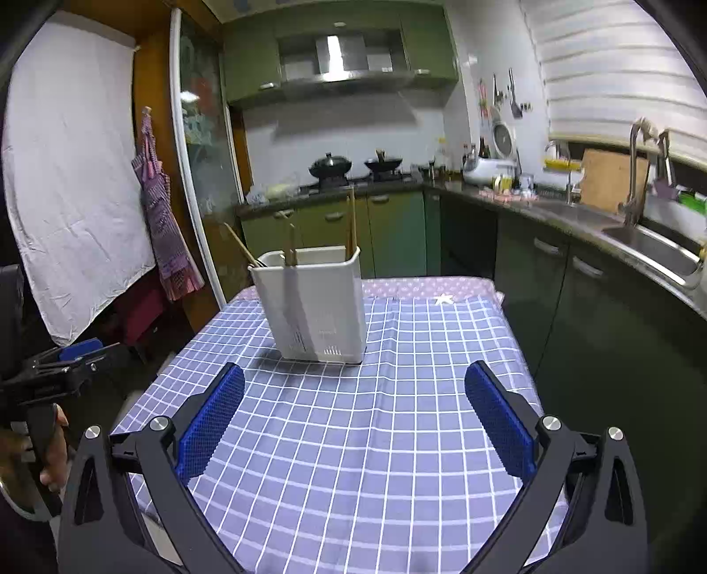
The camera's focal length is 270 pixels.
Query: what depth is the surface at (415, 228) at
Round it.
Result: around 187 cm
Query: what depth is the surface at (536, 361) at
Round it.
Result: around 82 cm
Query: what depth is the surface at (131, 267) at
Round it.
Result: around 98 cm
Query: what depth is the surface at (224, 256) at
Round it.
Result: around 148 cm
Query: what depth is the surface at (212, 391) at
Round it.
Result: around 9 cm
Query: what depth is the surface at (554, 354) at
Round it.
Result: around 71 cm
